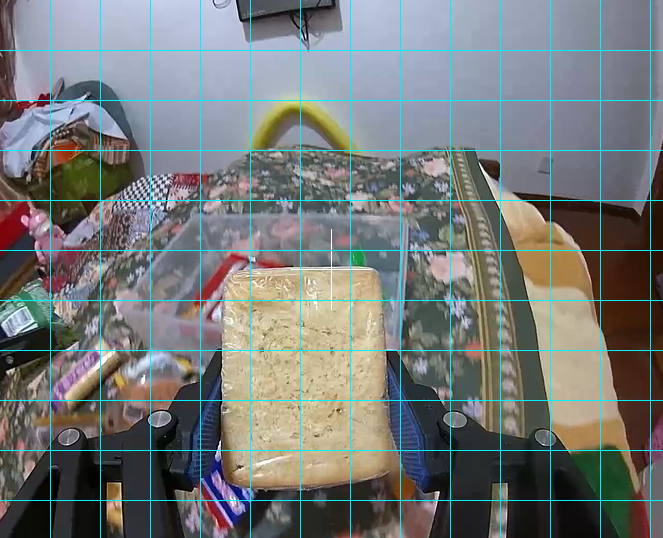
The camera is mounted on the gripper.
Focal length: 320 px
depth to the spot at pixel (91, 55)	104.6 cm.
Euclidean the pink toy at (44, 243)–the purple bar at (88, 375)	82.6 cm.
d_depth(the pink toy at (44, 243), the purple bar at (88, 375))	45.9 cm.
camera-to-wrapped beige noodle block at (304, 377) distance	9.2 cm.
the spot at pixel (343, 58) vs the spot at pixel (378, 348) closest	The spot at pixel (378, 348).
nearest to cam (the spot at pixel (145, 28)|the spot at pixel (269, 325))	The spot at pixel (269, 325).
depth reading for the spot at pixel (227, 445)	8.5 cm.
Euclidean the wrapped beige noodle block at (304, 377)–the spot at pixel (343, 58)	139.7 cm.
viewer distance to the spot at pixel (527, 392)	21.6 cm.
